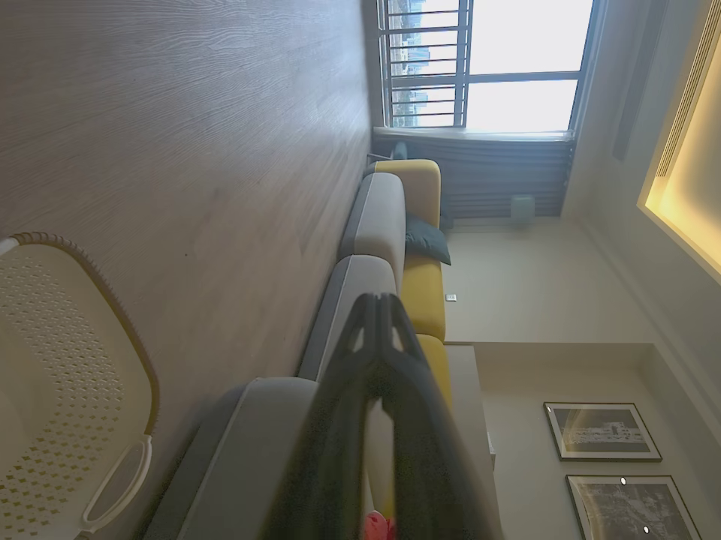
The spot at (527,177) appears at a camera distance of 367 centimeters.
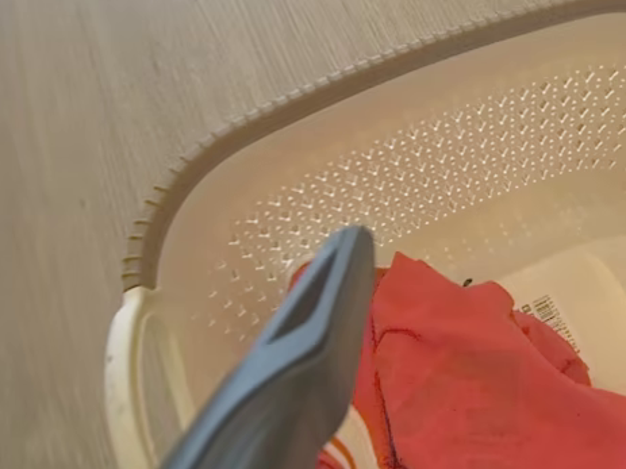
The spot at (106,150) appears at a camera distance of 52 centimeters.
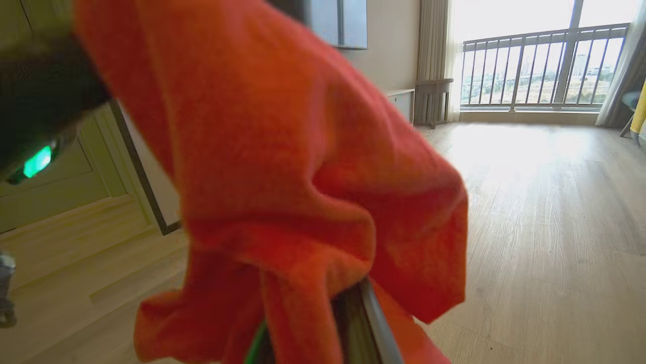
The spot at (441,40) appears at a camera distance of 289 centimeters.
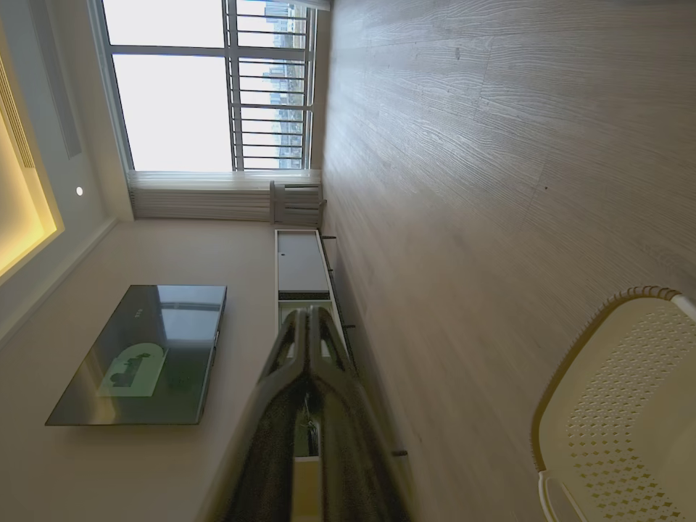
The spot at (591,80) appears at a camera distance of 59 centimeters.
